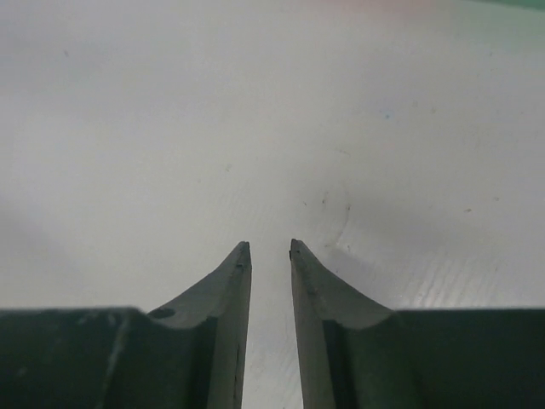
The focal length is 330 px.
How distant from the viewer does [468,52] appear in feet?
0.698

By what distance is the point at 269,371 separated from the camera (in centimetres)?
21.4

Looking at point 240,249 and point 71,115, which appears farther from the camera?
point 71,115

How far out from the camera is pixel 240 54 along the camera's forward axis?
266 mm

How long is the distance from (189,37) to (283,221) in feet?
0.607

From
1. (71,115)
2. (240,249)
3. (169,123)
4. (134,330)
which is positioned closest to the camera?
(134,330)

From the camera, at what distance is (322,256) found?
217mm

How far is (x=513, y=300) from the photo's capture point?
18.1cm

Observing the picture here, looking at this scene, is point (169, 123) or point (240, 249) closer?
point (240, 249)

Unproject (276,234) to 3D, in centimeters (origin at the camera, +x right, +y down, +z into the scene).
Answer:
(0.2, 1.8, 23.0)

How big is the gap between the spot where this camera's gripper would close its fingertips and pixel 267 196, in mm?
91

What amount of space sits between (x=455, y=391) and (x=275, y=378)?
0.206 m

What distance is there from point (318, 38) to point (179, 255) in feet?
0.633

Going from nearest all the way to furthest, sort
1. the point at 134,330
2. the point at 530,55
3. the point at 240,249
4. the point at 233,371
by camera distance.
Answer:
the point at 134,330 → the point at 233,371 → the point at 240,249 → the point at 530,55

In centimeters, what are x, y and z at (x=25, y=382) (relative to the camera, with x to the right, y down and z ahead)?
(-2.2, 1.6, 3.0)

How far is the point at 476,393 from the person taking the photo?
0.029m

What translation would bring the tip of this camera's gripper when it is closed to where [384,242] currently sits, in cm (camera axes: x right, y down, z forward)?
(7.1, 0.3, 5.8)

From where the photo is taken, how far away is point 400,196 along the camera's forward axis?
209 millimetres

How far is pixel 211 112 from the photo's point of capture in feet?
0.867

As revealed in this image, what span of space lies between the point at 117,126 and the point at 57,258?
12.6 centimetres

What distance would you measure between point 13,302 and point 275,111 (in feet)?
0.930

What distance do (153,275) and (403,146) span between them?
20.1 cm

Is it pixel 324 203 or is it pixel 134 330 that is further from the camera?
pixel 324 203

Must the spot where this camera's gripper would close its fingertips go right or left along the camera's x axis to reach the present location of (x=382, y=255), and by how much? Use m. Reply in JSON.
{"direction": "right", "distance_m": 0.069}

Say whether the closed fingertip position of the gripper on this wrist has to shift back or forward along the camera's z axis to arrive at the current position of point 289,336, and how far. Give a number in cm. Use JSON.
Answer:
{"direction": "forward", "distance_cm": 6.4}

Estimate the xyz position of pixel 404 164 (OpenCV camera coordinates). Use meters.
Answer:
(0.084, -0.029, 0.212)

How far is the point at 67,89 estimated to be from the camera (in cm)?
32.1
